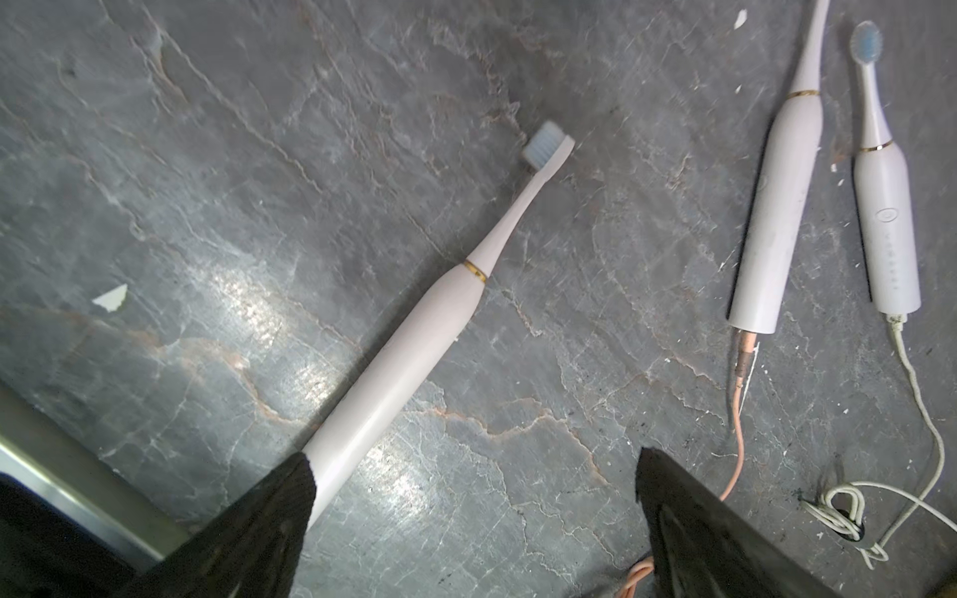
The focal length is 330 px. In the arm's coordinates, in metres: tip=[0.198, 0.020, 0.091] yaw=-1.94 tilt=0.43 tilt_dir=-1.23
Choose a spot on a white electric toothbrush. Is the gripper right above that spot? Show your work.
White electric toothbrush: at (377, 397)
Where the gripper would land: (433, 377)
Offset right in the picture ≈ -0.024 m
Offset up in the picture ≈ -0.004 m
Picture right, in the arm's axes = (cos(yaw), sin(yaw)) = (cos(-1.94), sin(-1.94)) = (-0.361, -0.933)
Picture up, in the arm's axes = (-sin(yaw), cos(yaw)) = (0.933, -0.361)
Move = offset right × picture right + offset up × picture up = -0.024 × (-0.361, -0.933) + (-0.004) × (0.933, -0.361) = (0.005, 0.024) m
Goal = tip + move = (0.198, 0.020) + (0.005, 0.024) = (0.203, 0.044) m
Distance to move = √(0.005² + 0.024²) = 0.025 m
Lined up (within 0.02 m)? 0.025 ≥ 0.02, so no
